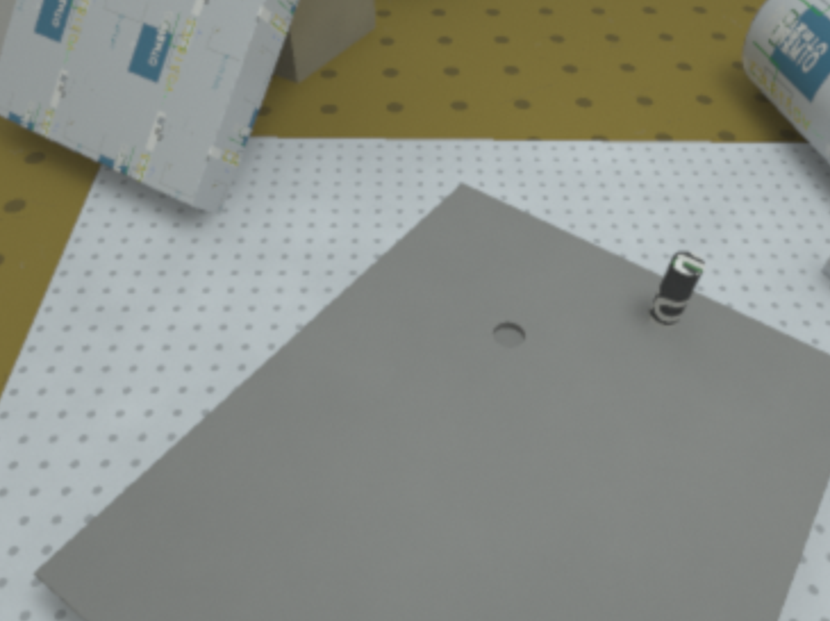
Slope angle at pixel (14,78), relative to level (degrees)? 43
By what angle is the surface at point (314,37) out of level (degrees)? 90
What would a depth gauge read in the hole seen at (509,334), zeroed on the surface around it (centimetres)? 0.3
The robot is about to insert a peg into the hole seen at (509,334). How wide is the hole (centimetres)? 1.2
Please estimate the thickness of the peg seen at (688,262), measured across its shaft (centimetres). 1.1
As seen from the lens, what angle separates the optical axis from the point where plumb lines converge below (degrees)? 42
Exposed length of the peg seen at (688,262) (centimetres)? 2.9
